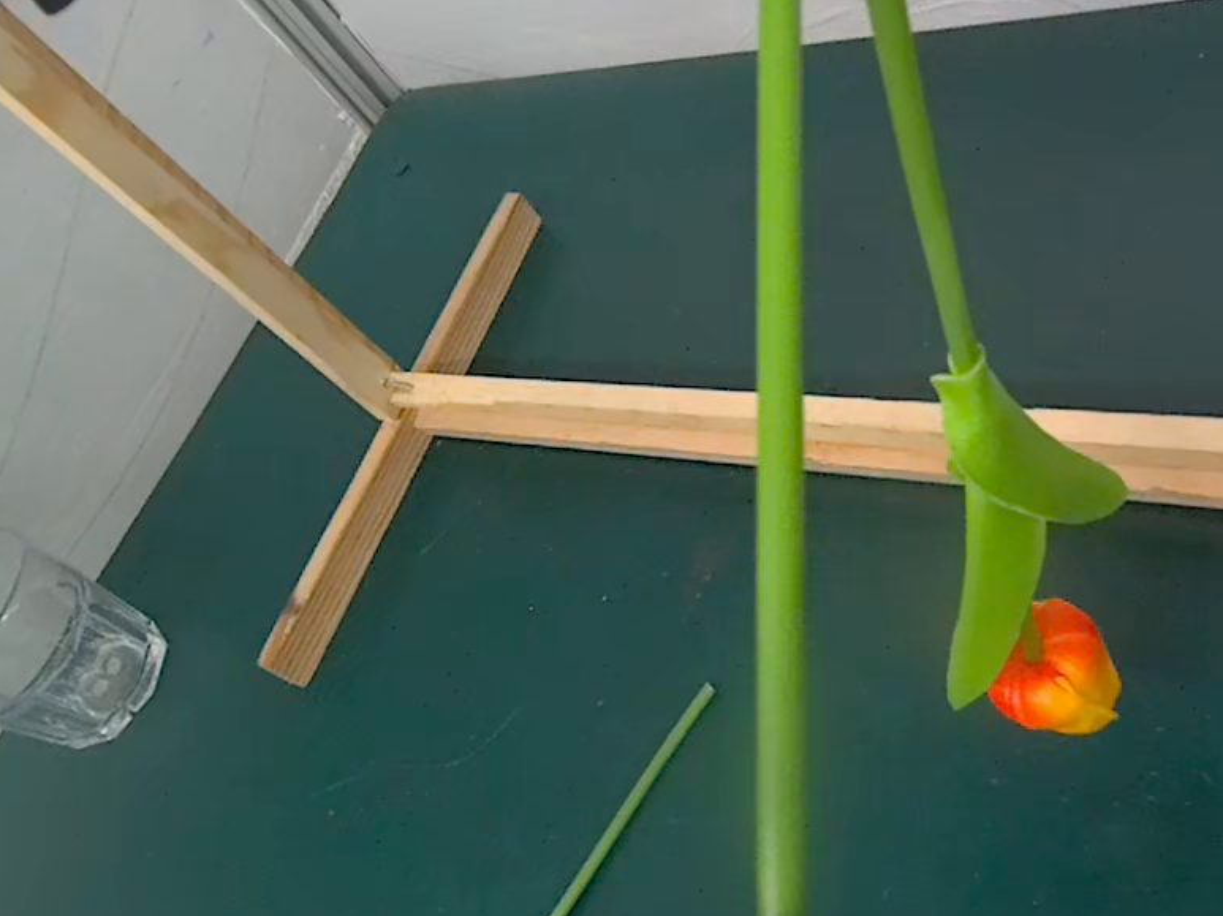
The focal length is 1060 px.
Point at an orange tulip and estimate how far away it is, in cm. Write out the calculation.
Position in the image: (1062, 682)
Edges: (1038, 730), (1094, 625)
Size in pixels = √((1094 − 1038)² + (730 − 625)²) = 119 px
Actual size ≈ 3.7 cm
Distance from the camera = focal length × actual size ÷ size in pixels = 1060 × 3.7 ÷ 119 = 33.0 cm
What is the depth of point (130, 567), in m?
0.623
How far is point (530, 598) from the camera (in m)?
0.481
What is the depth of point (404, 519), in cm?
54.6
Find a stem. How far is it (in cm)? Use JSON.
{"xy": [587, 872], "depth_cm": 39.6}
